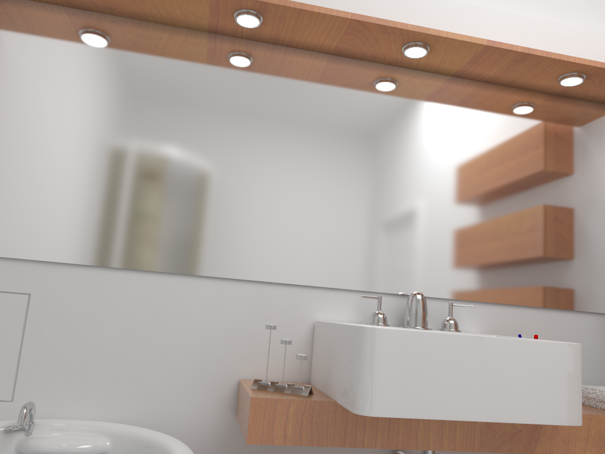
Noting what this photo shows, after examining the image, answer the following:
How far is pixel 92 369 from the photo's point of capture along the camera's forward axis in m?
1.68

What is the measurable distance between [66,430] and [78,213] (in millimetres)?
673

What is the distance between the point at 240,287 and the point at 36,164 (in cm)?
79

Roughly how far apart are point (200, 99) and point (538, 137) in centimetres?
136

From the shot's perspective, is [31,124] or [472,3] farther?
[472,3]

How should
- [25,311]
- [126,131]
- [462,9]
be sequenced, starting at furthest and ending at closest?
[462,9]
[126,131]
[25,311]

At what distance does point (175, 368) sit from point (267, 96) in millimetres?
1012

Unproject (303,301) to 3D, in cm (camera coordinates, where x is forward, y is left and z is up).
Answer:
(186, -1, -26)

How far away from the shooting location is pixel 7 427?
147 centimetres

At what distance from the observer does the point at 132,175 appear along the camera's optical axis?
1.79 meters

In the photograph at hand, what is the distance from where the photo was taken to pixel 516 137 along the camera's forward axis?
2122 millimetres

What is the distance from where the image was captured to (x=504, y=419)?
1364mm

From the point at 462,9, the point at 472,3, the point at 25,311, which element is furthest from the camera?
the point at 472,3

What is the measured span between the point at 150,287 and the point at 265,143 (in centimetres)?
64

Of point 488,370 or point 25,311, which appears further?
point 25,311

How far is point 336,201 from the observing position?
1926 mm

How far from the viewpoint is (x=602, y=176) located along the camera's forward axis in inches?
85.8

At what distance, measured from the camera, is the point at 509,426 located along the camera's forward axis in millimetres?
1564

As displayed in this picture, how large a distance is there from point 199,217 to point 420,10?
113 centimetres

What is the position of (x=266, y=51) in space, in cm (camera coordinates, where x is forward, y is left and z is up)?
(195, 13, 66)

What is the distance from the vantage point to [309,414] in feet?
4.76

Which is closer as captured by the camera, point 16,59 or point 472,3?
point 16,59

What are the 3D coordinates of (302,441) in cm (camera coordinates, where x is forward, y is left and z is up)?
(144, 0, -59)
